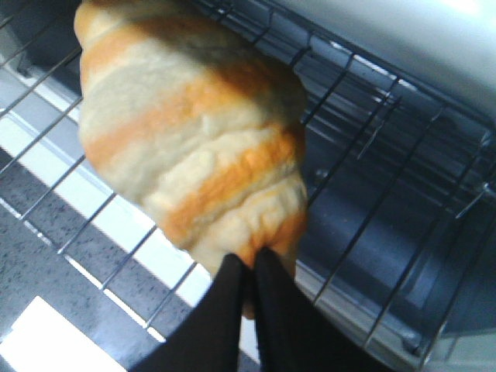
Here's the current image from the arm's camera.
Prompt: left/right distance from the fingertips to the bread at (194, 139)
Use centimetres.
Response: left by 1.8

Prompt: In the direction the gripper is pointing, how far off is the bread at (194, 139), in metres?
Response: 0.014

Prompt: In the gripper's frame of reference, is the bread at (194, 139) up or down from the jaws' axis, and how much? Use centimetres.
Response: up by 4.1

